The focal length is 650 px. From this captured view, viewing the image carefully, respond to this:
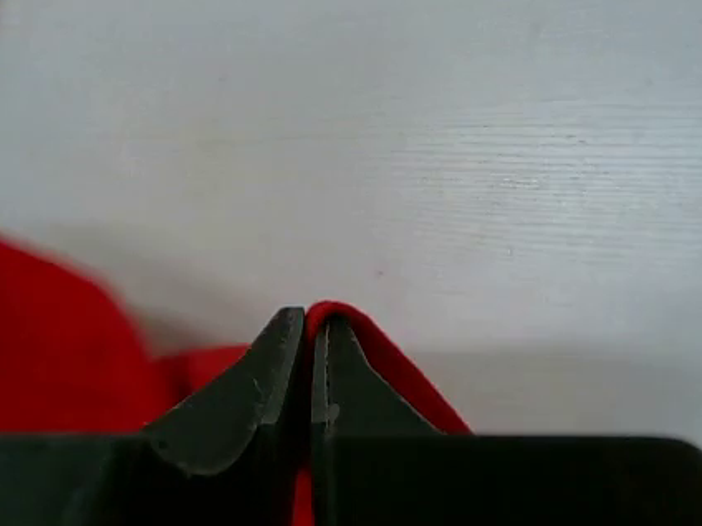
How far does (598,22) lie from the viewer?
354mm

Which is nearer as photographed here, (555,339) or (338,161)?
(555,339)

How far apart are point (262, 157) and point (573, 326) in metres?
0.227

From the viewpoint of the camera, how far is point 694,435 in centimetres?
30.5

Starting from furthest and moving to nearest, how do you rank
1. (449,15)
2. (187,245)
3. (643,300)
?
1. (187,245)
2. (449,15)
3. (643,300)

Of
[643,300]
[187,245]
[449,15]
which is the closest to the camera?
[643,300]

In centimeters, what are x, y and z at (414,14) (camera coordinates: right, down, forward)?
(4.0, -15.5, 40.3)

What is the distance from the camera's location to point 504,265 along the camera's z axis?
35.5 cm

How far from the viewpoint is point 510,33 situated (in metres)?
0.374

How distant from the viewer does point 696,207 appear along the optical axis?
0.319 meters

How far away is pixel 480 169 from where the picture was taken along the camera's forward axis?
37.0cm

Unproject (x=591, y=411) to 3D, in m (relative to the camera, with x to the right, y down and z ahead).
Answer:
(0.120, 0.074, 0.325)

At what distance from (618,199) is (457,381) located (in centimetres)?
12.8

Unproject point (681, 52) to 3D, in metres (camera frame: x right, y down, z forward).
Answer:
(0.170, -0.108, 0.333)

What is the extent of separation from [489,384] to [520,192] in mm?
106

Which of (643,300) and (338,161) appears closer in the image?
(643,300)

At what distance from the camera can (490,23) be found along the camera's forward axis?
1.247ft

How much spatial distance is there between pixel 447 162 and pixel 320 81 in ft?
0.358

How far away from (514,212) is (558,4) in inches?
4.79

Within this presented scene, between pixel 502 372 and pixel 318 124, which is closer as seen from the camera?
pixel 502 372

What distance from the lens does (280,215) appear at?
42.4cm

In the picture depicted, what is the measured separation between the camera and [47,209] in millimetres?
523

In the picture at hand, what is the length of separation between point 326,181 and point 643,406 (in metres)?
0.221
